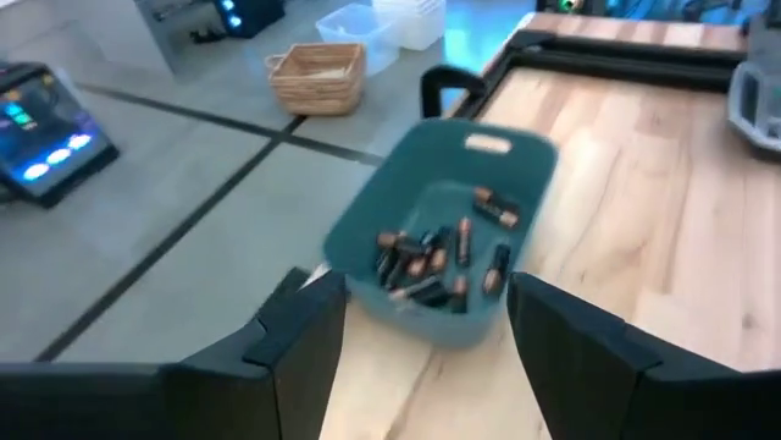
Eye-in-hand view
| the teal bin near (427, 263) fingertip range | 262 mm |
